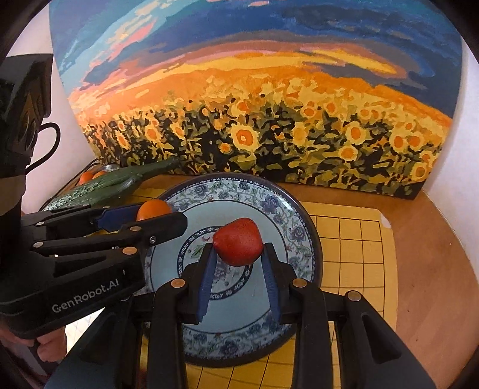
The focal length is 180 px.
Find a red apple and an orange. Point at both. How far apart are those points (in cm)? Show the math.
Red apple: at (236, 242), depth: about 10.5 cm
Orange: at (153, 208), depth: about 13.0 cm
Offset in the image plane: about 6.7 cm
Depth offset = 13.0 - 10.5 = 2.5 cm
Straight-line distance = sqrt(offset in the image plane^2 + depth offset^2) = sqrt(6.7^2 + 2.5^2) = 7.2 cm
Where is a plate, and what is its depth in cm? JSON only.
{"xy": [238, 331], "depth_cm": 11.0}
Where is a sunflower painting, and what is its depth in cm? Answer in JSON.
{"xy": [340, 93], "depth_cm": 11.1}
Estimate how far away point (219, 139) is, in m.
0.176
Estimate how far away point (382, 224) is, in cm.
14.5
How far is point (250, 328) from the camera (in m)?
0.111
